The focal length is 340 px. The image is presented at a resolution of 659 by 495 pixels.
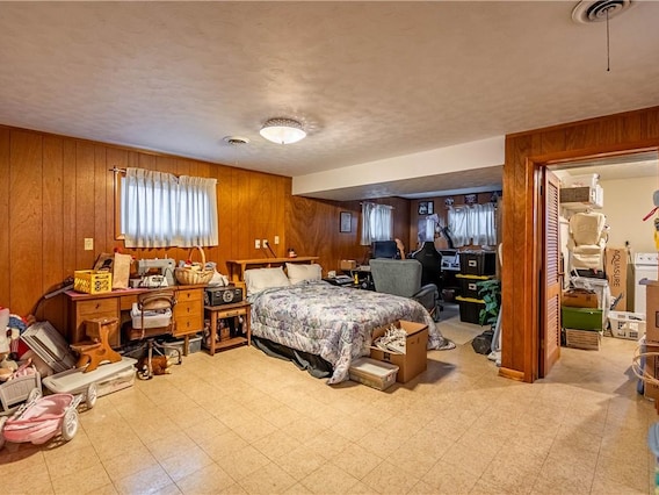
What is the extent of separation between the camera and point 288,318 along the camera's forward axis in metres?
3.71

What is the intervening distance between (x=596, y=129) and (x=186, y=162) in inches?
166

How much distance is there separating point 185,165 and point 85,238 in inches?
54.6

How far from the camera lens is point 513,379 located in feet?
10.5

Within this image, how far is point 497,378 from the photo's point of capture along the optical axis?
127 inches

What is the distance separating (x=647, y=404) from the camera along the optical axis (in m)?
2.73

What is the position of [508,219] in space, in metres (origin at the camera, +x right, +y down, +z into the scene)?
(1.69, -0.27, 3.26)

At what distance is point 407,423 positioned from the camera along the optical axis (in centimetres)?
243

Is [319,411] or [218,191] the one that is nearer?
[319,411]

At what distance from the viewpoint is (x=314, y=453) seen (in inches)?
82.3

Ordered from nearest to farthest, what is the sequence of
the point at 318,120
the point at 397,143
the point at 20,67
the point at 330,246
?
the point at 20,67 → the point at 318,120 → the point at 397,143 → the point at 330,246

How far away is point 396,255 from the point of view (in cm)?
667

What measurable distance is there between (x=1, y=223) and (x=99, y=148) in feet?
3.68

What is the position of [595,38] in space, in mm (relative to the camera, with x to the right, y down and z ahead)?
(1321, -1034, 1725)

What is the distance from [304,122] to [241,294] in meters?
2.27

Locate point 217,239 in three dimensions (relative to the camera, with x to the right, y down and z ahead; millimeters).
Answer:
(-1488, -101, 4538)

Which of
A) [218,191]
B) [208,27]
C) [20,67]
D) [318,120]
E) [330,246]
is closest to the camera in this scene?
[208,27]

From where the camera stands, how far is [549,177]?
3.42 meters

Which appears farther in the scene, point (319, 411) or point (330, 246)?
point (330, 246)

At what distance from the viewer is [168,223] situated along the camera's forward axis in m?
4.08

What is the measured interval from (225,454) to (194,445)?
9.6 inches

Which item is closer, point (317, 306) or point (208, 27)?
point (208, 27)

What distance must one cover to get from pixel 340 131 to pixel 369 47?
1.38 metres
